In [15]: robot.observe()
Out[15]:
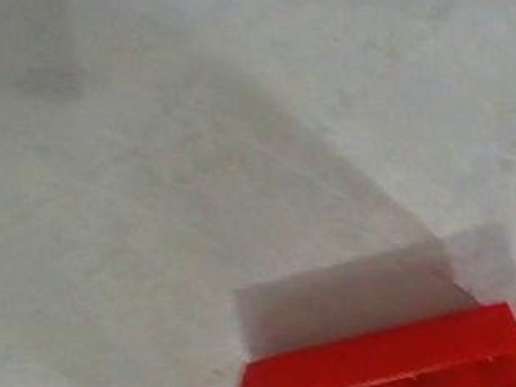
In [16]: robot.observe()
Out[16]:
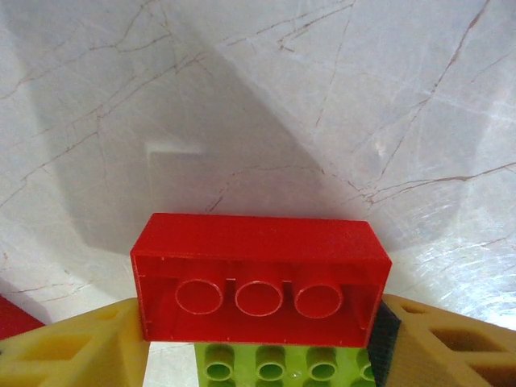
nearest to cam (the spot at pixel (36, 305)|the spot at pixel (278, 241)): the spot at pixel (278, 241)
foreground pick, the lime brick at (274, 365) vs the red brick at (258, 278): the red brick
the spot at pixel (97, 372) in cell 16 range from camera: 0.06 m
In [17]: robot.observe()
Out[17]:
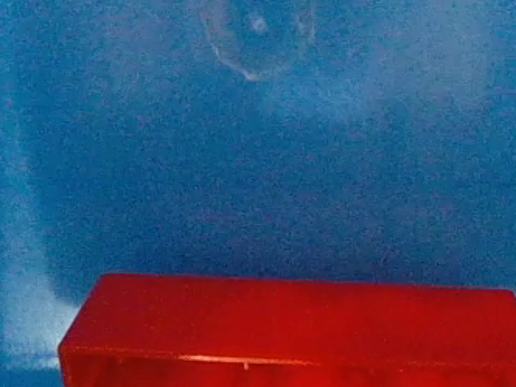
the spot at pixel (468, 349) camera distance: 0.08 m
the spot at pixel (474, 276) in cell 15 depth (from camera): 0.15 m
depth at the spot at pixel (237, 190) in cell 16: 0.09 m
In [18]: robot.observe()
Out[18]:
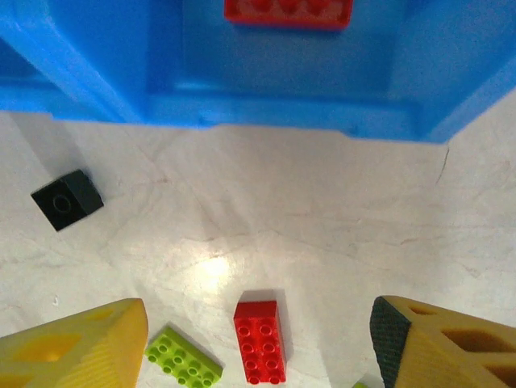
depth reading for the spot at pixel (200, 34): 0.19 m
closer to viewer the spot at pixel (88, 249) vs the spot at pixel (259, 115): the spot at pixel (259, 115)
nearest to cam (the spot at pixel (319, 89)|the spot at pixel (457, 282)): the spot at pixel (319, 89)
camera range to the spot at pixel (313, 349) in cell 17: 0.08 m
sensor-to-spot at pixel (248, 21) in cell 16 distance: 0.07 m
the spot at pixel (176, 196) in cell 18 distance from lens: 0.23 m
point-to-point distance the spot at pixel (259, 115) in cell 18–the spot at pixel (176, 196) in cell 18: 0.11 m
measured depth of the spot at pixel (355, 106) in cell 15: 0.14 m
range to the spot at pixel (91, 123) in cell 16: 0.09 m
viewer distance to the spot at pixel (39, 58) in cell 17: 0.10 m
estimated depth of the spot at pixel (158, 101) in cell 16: 0.08 m
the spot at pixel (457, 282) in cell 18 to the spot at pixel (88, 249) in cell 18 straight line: 0.28 m
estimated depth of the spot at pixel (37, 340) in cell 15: 0.17 m
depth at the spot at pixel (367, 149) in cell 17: 0.10 m
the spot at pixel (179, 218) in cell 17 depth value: 0.10 m
